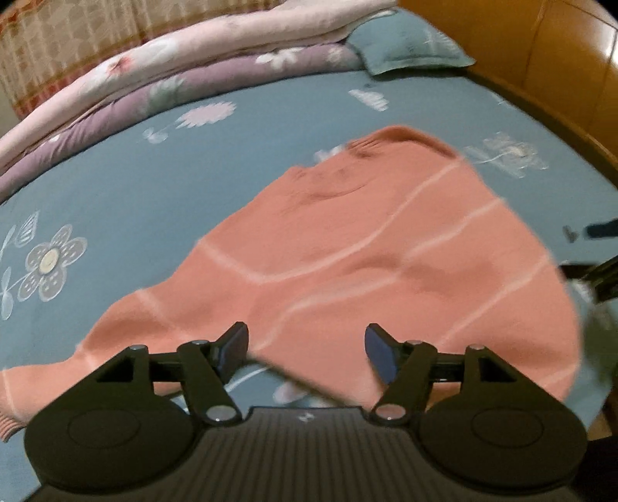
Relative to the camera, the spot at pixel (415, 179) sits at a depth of 352mm.
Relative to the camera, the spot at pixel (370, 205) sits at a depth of 362mm.
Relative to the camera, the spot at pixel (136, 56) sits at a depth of 523mm.
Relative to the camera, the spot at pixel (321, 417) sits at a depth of 59mm.
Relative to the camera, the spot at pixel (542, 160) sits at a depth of 461mm.
